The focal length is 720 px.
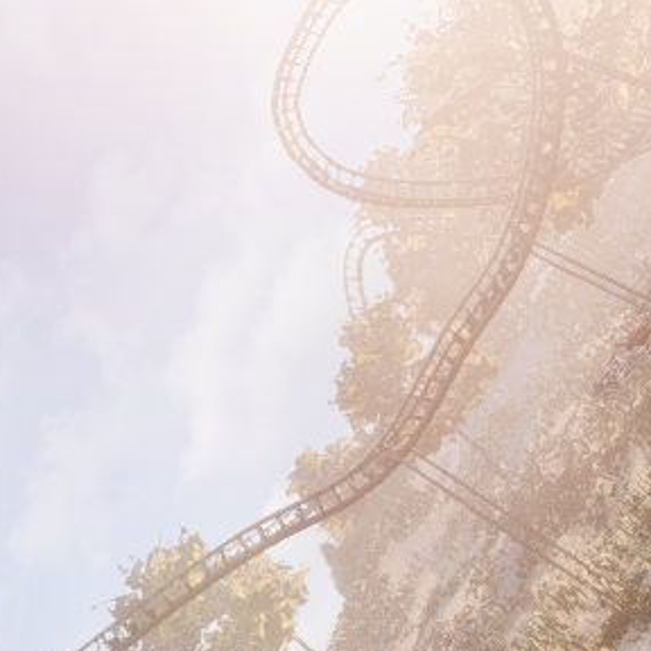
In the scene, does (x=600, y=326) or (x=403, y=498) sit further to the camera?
(x=403, y=498)

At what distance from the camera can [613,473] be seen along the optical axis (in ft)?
120

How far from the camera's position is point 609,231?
248 feet

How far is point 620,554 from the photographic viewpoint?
28416 millimetres

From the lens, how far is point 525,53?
135 feet

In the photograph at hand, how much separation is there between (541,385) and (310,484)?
26.2 m

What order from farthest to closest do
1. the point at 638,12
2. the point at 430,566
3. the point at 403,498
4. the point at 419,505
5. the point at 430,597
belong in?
the point at 403,498, the point at 419,505, the point at 430,566, the point at 430,597, the point at 638,12

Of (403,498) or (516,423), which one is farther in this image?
(403,498)

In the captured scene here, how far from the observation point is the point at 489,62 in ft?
135

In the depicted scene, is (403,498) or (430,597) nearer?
(430,597)

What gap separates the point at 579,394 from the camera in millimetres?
51962

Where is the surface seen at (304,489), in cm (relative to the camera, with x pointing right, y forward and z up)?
(-263, 7539, -1635)

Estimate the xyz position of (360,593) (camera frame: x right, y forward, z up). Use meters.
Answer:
(2.94, 73.97, -25.88)

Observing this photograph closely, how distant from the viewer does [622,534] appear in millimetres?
30828

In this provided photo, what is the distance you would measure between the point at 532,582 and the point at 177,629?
97.3 ft

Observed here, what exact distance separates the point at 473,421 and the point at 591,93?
145ft

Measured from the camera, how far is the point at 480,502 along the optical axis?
5870 centimetres

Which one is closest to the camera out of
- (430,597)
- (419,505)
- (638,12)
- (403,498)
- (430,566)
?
(638,12)

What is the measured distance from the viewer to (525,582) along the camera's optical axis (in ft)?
129

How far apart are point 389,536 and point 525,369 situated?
23.0 m

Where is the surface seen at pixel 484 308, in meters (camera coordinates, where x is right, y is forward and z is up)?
(6.43, 30.87, 0.85)

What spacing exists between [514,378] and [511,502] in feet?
80.0

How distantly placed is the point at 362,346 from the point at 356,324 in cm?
310
